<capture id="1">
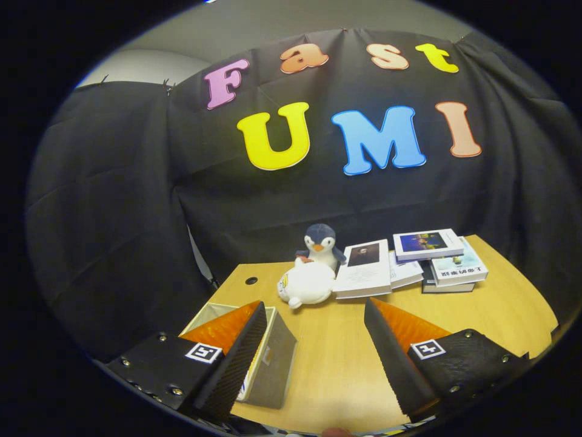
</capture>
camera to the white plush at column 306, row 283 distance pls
0.539 meters

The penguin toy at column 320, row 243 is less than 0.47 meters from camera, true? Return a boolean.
false

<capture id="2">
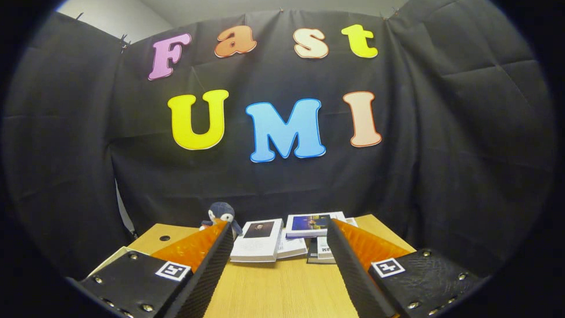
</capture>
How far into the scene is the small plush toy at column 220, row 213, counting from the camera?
0.660 meters

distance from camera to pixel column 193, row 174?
0.885 meters

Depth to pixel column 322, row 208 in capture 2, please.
0.908 meters

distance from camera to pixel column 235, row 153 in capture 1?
0.859 meters

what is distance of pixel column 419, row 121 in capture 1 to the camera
0.593 meters

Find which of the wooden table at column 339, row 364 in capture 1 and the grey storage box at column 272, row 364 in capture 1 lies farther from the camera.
the wooden table

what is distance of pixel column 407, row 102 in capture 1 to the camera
0.580 meters

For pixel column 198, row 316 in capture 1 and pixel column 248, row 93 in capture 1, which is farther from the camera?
pixel column 248, row 93 in capture 1

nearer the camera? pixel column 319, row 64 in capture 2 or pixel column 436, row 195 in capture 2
pixel column 436, row 195 in capture 2

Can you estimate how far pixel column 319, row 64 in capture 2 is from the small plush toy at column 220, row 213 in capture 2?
0.899 meters

